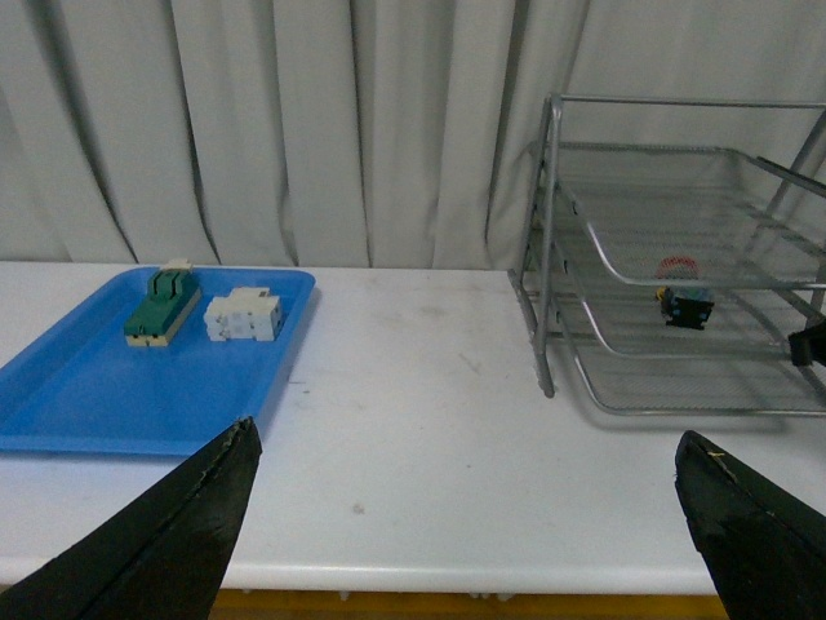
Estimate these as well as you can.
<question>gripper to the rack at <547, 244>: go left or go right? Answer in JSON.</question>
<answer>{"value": "right"}</answer>
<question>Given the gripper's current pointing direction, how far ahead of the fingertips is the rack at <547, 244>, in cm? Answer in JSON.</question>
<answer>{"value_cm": 37.6}</answer>
